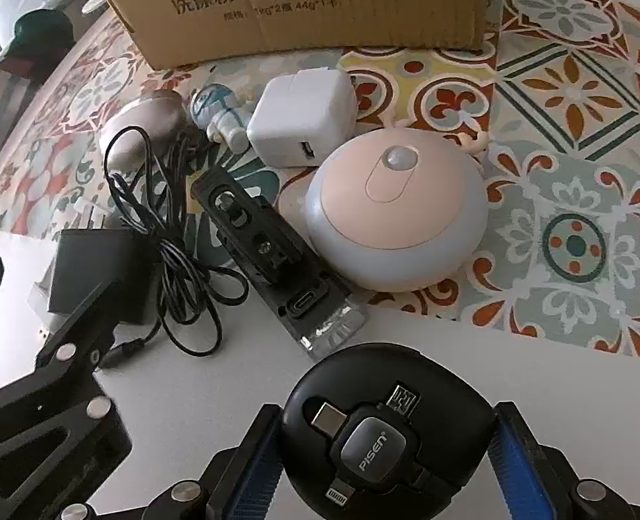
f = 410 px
From the lens, the white tabletop at (613, 448) is about 11.1 cm away.
The estimated depth of the white plug cube at (303, 118) from the camera is 17.2 cm.
The offset in depth of the spot at (538, 111) relative to the spot at (366, 480) is 9.2 cm.
When the spot at (176, 373) and the spot at (335, 291) are compared by camera distance, the farther is the spot at (176, 373).
Checking the spot at (589, 33) against the spot at (602, 516), the one with less depth is the spot at (602, 516).
From the lens, the spot at (482, 29) is about 19.0 cm away.
The white plug cube at (303, 118) and the white tabletop at (613, 448) sit about 18.7 cm from each other.
